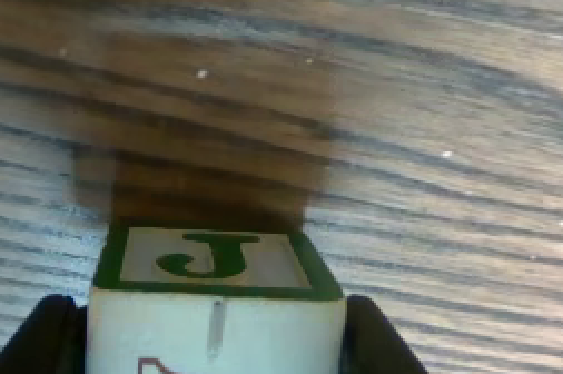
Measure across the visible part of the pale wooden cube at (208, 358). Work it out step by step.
Physical size ≈ 2.9 cm
Endpoints: (88, 353), (337, 364)
Size in the image = sqrt((337 - 88)^2 + (364 - 353)^2) = 249 px
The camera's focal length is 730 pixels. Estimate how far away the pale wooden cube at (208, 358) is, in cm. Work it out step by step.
Depth = focal length * physical size / size in the image = 730 * 2.9 / 249 = 8.5 cm
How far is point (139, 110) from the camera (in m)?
0.102
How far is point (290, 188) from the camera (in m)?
0.108
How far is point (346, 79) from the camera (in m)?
0.100
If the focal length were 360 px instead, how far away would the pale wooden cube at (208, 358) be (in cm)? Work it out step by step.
Depth = focal length * physical size / size in the image = 360 * 2.9 / 249 = 4.2 cm
